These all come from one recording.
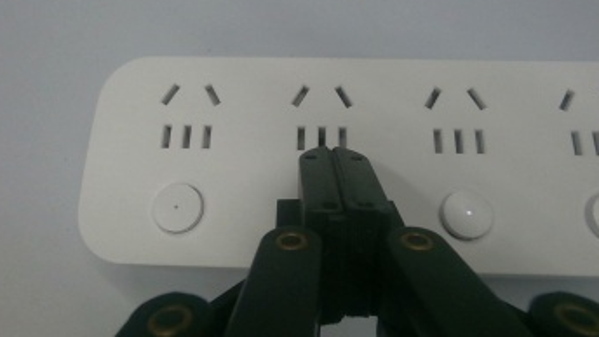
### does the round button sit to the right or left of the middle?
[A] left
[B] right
[A] left

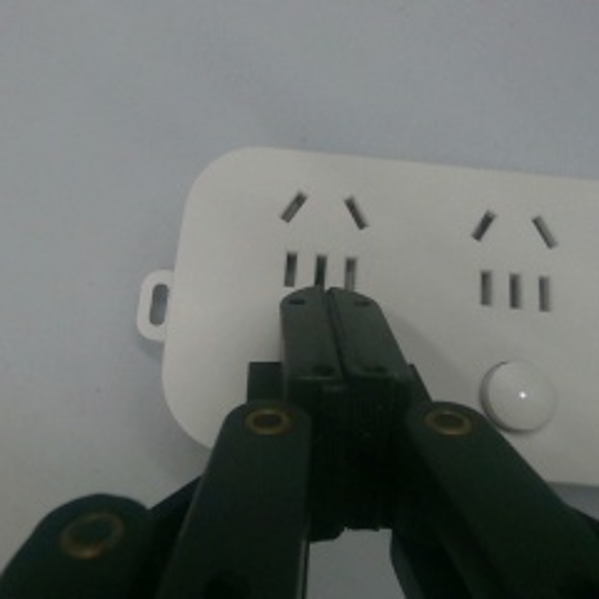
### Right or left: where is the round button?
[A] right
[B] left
[A] right

